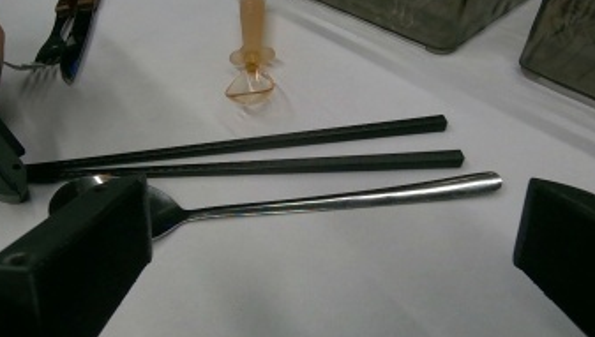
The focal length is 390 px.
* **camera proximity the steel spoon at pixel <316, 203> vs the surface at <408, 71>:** the steel spoon at pixel <316, 203>
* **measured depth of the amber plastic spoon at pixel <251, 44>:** 24 cm
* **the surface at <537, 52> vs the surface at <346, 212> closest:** the surface at <346, 212>
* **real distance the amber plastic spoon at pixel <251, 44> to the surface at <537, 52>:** 16 cm
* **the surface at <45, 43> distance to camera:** 28 cm
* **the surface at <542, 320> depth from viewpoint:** 13 cm
